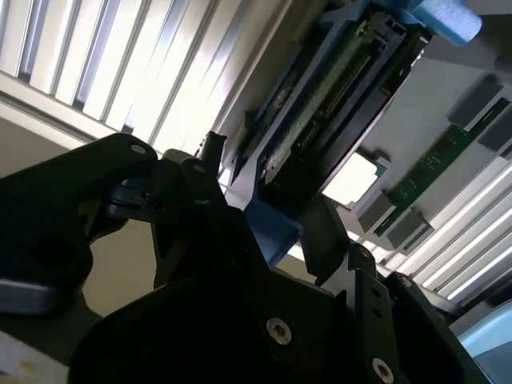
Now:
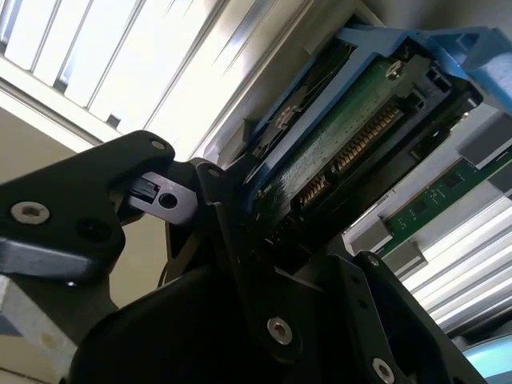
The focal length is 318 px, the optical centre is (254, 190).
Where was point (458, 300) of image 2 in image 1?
[474, 266]
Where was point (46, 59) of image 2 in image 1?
[64, 83]
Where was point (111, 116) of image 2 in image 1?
[125, 126]
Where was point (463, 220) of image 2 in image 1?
[464, 184]
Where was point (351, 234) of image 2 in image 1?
[358, 208]
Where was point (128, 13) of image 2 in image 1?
[130, 32]
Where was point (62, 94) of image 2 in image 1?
[81, 111]
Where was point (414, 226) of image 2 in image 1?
[414, 193]
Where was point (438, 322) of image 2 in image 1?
[457, 291]
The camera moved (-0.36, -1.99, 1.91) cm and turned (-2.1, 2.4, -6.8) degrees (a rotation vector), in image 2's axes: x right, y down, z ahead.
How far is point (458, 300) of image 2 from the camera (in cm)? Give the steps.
In image 1: (474, 266)
Lens distortion: small
With the camera's turn undone = (474, 266) rotated by (2.1, -2.4, 6.8) degrees = (444, 276)
Parallax in y = 276 - 300 = -24 px
Pixels from centre = 276 - 190 = 86 px
Depth = (focal length * move down - pixels from centre * move ahead) / parallax = (318 * (-1.99) - 86 * 1.91) / (-24) = (-632.82 - 164.26) / (-24) = -797.08 / (-24) = 33.2 cm
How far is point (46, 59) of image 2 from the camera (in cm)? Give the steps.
In image 1: (64, 83)
Lens distortion: small
With the camera's turn undone = (64, 83) rotated by (2.1, -2.4, 6.8) degrees = (58, 43)
Parallax in y = 43 - 59 = -16 px
Pixels from centre = 43 - 190 = -147 px
Depth = (focal length * move down - pixels from centre * move ahead) / parallax = (318 * (-1.99) - (-147) * 1.91) / (-16) = (-632.82 - (-280.77)) / (-16) = -352.05 / (-16) = 22.0 cm
